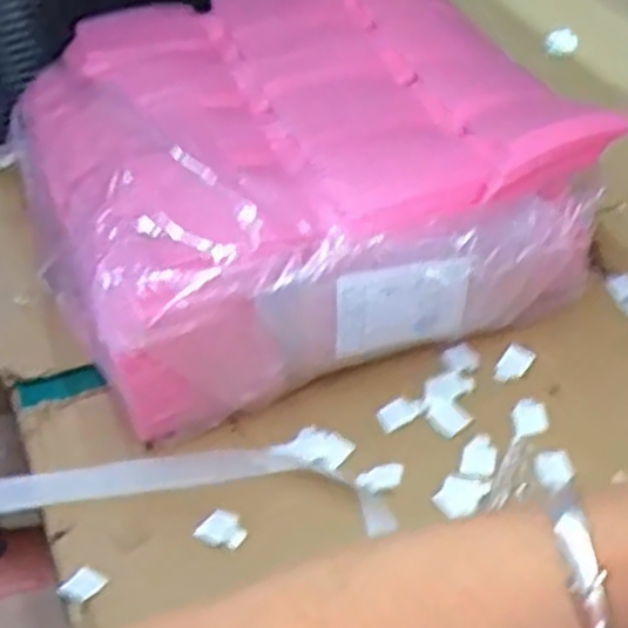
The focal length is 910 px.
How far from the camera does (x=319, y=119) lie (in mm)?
627

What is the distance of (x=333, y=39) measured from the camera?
711mm

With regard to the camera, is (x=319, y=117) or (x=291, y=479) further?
(x=319, y=117)

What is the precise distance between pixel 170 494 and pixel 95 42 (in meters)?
0.37

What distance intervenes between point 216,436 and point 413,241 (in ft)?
0.56

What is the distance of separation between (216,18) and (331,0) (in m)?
0.09

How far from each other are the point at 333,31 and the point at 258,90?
0.10m

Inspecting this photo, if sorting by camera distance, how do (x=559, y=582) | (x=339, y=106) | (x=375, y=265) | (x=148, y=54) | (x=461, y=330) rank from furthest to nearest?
(x=148, y=54)
(x=339, y=106)
(x=461, y=330)
(x=375, y=265)
(x=559, y=582)

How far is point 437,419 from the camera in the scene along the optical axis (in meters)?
0.55

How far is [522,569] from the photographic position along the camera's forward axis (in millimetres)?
232

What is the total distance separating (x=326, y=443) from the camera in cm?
54.2

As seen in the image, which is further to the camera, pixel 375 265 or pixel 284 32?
pixel 284 32

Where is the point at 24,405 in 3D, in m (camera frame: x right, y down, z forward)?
(-0.187, 0.061, 0.615)

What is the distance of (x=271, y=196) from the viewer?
0.56m

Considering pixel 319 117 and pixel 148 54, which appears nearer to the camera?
pixel 319 117

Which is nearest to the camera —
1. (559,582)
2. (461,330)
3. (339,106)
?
(559,582)

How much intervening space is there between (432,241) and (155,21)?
1.146ft

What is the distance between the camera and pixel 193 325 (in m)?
0.50

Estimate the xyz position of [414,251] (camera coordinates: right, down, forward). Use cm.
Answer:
(5.7, -3.5, 51.7)

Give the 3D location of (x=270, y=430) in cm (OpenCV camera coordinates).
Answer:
(-2.7, 7.3, 57.0)

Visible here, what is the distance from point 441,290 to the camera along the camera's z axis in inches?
21.16

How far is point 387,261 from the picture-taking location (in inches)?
20.37

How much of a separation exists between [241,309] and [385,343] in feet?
0.34
